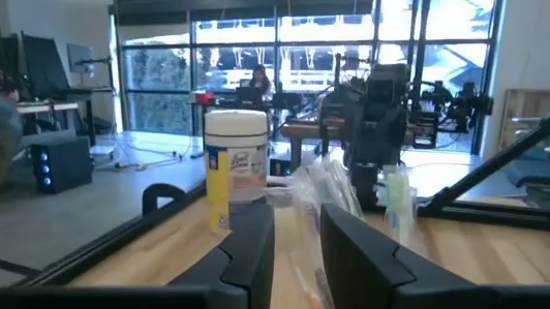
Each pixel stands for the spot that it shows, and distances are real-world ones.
The estimated distance from point <272, 23> to point <521, 22> is 9.8 ft.
Point <116, 131> and point <120, 170> differ in depth, and the closer of them is point <120, 170>.
Point <329, 112> is at a depth of 1.9 ft.
The estimated depth of point <272, 23> from the camera is 15.1 ft.
The range from the camera to point <296, 121> is 7.2 ft.
From the viewpoint of this photo, point <500, 158> is 2.1 ft away.
From point <120, 170> to point <116, 131> it is 4.6 ft.
In this image, the depth of point <521, 22> is roughly 12.7 ft.
